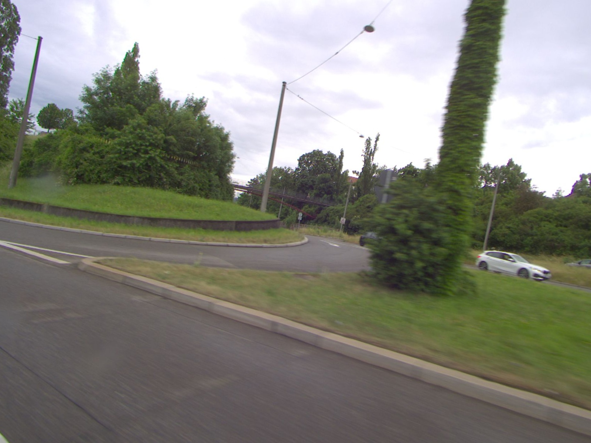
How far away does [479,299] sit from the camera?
8.90m

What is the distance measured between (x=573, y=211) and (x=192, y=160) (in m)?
44.7

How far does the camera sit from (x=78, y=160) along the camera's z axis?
25.8m

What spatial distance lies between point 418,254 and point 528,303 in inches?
132

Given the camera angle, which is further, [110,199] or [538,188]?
[538,188]

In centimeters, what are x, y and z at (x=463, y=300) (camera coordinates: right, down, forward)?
(414, 188, 875)

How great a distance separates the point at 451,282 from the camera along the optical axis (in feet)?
29.6

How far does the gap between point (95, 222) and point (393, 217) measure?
52.6 ft

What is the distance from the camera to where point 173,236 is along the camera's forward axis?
17910 mm

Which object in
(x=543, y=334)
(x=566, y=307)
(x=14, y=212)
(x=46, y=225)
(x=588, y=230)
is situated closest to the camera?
(x=543, y=334)

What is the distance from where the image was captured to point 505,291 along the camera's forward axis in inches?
418

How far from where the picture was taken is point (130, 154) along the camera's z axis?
25461 mm

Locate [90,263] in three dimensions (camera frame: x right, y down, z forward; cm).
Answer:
(-457, 90, 835)

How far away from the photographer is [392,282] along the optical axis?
9465mm

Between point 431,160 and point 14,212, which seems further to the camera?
point 14,212

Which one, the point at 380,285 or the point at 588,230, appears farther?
the point at 588,230

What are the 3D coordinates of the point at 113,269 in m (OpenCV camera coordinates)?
(-3.88, 0.99, 7.99)

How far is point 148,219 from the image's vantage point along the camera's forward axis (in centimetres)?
1926

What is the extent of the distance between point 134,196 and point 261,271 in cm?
1508

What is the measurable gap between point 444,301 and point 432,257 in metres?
1.11

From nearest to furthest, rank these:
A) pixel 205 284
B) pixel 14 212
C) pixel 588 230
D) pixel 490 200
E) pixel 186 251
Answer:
pixel 205 284 < pixel 186 251 < pixel 14 212 < pixel 588 230 < pixel 490 200

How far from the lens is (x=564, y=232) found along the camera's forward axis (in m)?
41.8

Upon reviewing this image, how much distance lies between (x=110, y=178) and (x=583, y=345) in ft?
88.5
